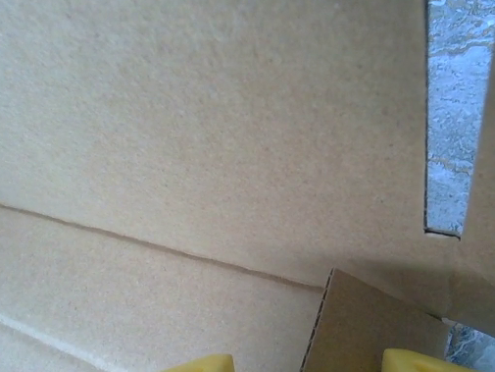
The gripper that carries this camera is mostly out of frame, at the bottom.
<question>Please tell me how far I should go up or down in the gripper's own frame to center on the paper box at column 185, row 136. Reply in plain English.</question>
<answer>The up/down move of the end effector in its own frame that lines it up with the paper box at column 185, row 136 is 2.1in up.</answer>
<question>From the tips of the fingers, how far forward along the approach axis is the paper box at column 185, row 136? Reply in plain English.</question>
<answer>Depth-wise, along the approach, the paper box at column 185, row 136 lies in front of the fingers by 0.7in.</answer>
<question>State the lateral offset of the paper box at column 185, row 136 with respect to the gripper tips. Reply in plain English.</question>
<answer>Compared with the fingertips, the paper box at column 185, row 136 sits off to the side by 1.1in to the left.</answer>
